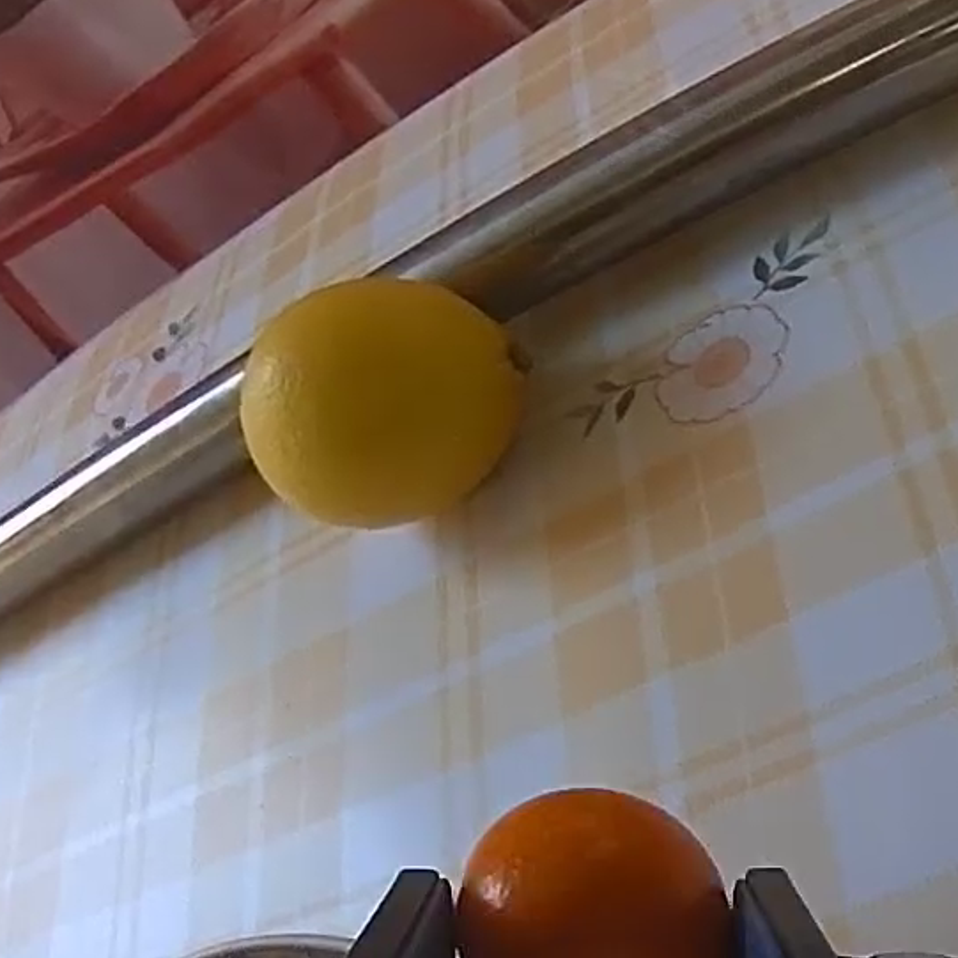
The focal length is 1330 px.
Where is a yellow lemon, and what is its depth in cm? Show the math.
Position in the image: (383, 392)
Edge pixels: (241, 402), (521, 402)
Size in pixels = 521 − 241 = 280 px
Real size ≈ 6.1 cm
Distance from the camera = focal length × real size / size in pixels = 1330 × 6.1 / 280 = 29.0 cm
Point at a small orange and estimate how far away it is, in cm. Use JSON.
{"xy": [588, 903], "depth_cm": 13.3}
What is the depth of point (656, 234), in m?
0.29
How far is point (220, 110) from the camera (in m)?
0.73
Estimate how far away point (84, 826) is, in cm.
32.8
